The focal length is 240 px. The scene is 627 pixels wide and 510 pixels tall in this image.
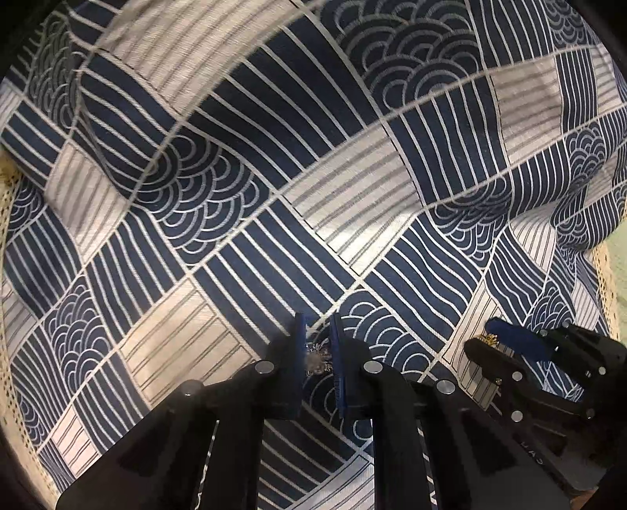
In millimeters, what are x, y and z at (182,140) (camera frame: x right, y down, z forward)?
(-67, -63, 101)

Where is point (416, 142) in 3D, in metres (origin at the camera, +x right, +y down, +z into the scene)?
(0.060, -0.068, 0.118)

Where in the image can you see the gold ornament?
(490, 340)

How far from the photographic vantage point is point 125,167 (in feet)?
0.343

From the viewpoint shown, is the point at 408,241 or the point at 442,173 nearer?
the point at 442,173

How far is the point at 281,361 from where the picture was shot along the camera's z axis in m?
0.079

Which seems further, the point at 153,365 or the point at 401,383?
the point at 153,365

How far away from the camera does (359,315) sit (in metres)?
0.136

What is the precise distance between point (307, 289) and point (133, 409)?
0.138 meters

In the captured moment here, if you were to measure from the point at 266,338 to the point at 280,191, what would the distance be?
8.5 cm

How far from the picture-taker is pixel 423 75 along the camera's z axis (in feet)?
0.280

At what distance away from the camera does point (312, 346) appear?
0.128m

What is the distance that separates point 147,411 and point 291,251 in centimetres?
13.8

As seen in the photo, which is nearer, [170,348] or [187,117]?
[187,117]

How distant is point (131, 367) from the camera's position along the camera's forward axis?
0.107 meters

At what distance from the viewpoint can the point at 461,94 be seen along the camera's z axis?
3.57 inches

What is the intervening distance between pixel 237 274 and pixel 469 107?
171 millimetres

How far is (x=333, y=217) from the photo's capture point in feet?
0.489
